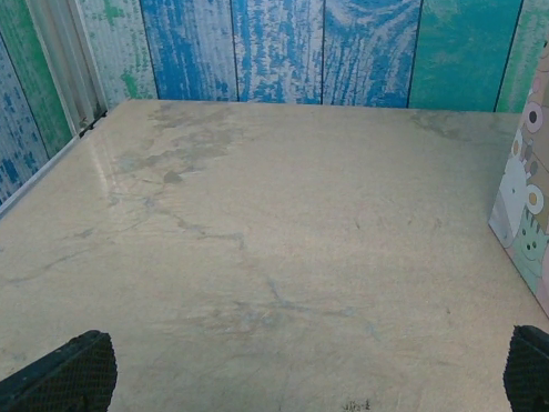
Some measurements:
Looking at this photo, what's the depth of the spot at (267, 207)?
Answer: Close to 32.7 cm.
How far apart are the mottled beige tabletop @ (261, 212) and the grey corner post @ (56, 34) in real space, point to point?
Answer: Straight line: 30.3 cm.
Checking: how far is the spot at (237, 274) from my camera right now?
Answer: The spot at (237, 274) sits about 27.4 cm away.
How far is the spot at (158, 314) from where the picture was taken?
Answer: That's 25.2 cm.
From the spot at (237, 274), how far is the spot at (154, 354)?
Answer: Looks like 6.8 cm.
Tell me if the mottled beige tabletop @ (261, 212) is farther away than the grey corner post @ (56, 34).
Answer: no
